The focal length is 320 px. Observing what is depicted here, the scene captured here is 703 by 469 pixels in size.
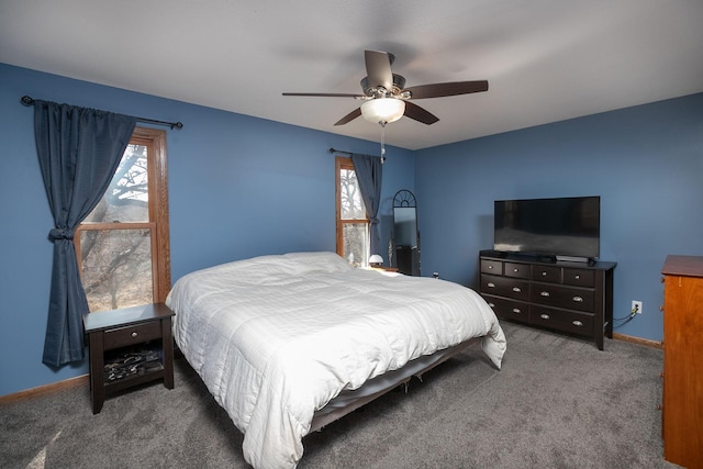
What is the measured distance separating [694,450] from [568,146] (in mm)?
3131

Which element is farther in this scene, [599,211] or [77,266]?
[599,211]

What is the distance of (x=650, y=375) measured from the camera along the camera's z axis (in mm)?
2596

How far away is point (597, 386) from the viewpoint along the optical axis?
8.02 ft

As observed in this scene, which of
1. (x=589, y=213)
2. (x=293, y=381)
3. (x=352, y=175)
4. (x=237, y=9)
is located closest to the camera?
(x=293, y=381)

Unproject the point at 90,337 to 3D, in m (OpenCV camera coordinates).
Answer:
(-1.76, 0.69, 2.14)

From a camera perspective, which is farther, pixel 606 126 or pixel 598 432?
pixel 606 126

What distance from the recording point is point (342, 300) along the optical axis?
7.54 ft

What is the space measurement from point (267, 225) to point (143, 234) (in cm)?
120

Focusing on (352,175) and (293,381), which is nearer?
(293,381)

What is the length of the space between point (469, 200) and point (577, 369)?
2588 millimetres

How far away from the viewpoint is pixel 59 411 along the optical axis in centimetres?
221

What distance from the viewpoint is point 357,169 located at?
4.42 metres

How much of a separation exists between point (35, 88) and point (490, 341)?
4072 mm

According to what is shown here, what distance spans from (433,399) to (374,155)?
3435 mm

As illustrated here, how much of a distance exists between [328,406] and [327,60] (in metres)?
2.23

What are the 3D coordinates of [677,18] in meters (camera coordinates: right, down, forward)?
(1.85, -1.23, 1.80)

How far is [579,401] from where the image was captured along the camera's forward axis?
2.24 metres

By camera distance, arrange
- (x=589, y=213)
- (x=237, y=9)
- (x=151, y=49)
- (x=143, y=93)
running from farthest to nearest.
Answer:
1. (x=589, y=213)
2. (x=143, y=93)
3. (x=151, y=49)
4. (x=237, y=9)

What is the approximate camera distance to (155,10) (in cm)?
172

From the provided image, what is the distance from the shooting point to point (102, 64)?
7.61ft

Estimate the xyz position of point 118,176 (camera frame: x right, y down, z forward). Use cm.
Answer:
(-206, -51, 280)

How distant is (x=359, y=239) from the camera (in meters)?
4.68
